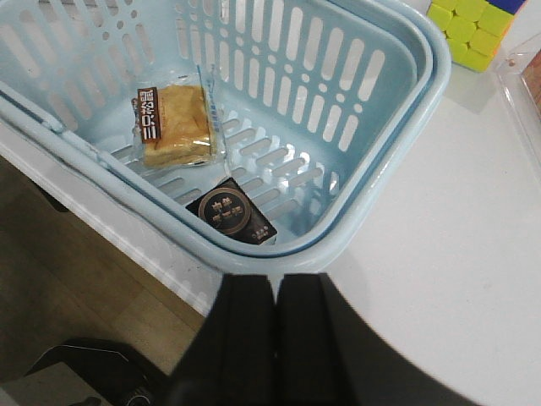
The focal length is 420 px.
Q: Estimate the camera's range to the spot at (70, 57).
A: It's 37.8 cm away.
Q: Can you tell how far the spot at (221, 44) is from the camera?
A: I'd estimate 42.1 cm.
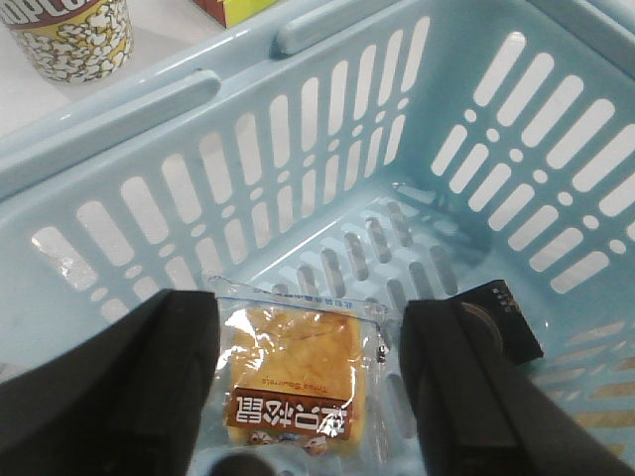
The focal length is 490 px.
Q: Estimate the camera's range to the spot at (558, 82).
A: It's 25.5 cm away.
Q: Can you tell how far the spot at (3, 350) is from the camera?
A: I'd estimate 17.9 cm.
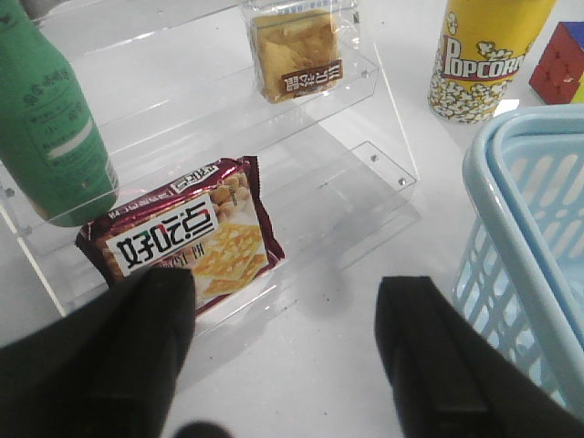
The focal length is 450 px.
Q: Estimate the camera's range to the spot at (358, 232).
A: It's 47.4 cm away.
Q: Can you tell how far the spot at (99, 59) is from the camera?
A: I'd estimate 67.5 cm.
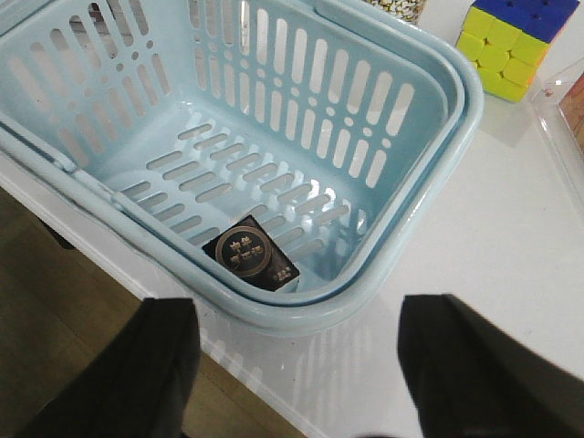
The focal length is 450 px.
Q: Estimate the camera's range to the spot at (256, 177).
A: It's 45.8 cm away.
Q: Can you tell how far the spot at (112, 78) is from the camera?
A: I'd estimate 40.8 cm.
